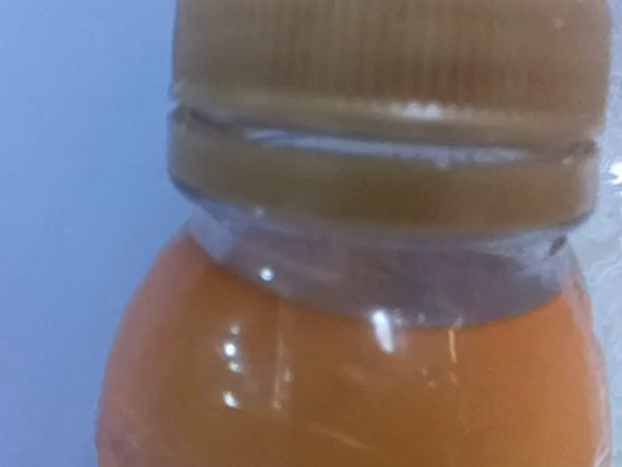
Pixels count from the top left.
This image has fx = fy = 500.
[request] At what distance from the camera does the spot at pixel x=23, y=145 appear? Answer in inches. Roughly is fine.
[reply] 21 inches or so.
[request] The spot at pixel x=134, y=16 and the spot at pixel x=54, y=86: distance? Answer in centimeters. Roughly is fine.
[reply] Estimated: 15 centimeters.
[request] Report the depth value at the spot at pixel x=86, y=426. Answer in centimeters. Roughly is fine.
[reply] The camera is 62 centimeters from the spot at pixel x=86, y=426.
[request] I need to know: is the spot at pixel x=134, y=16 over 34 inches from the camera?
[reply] no
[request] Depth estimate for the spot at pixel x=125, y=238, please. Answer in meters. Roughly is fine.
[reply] The spot at pixel x=125, y=238 sits about 0.64 meters away.
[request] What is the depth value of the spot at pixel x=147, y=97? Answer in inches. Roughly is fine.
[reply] It's roughly 25 inches from the lens.
